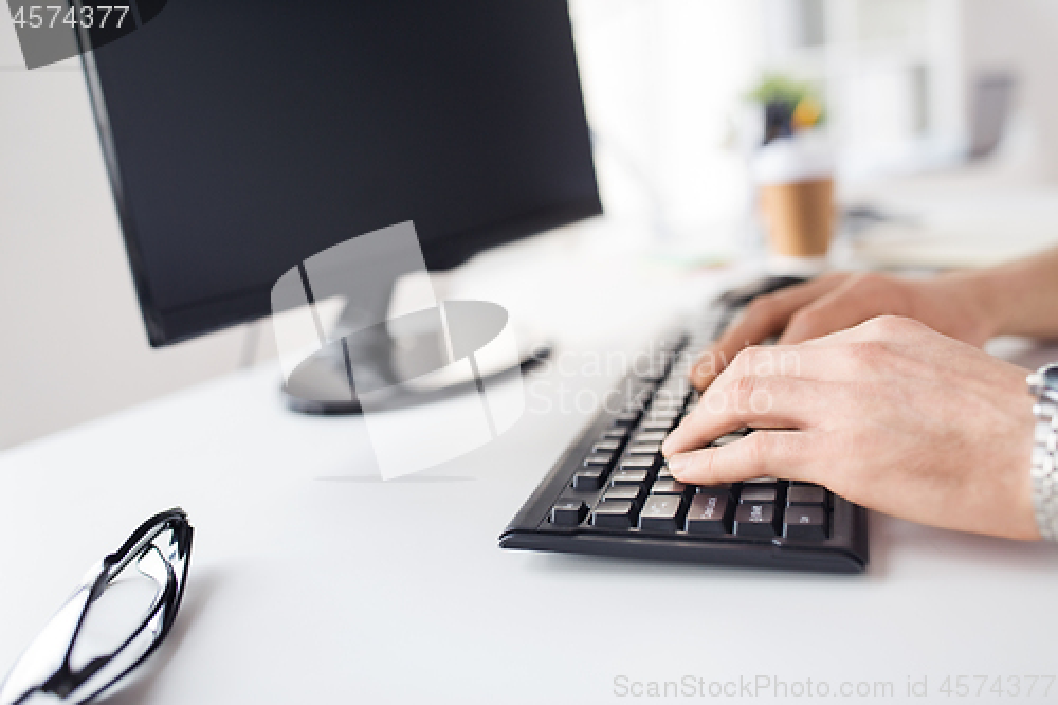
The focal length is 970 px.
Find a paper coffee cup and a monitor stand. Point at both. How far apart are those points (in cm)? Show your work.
Paper coffee cup: at (796, 202), depth ≈ 98.8 cm
Monitor stand: at (390, 365), depth ≈ 73.0 cm
Offset in the image plane ≈ 40.9 cm
Depth offset = 98.8 − 73.0 = 25.8 cm
Straight-line distance = √(offset in the image plane² + depth offset²) = √(40.9² + 25.8²) = 48.4 cm
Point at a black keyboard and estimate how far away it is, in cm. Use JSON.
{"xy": [673, 511], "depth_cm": 45.8}
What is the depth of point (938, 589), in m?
0.425
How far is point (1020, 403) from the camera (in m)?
0.458
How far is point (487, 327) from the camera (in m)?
0.703
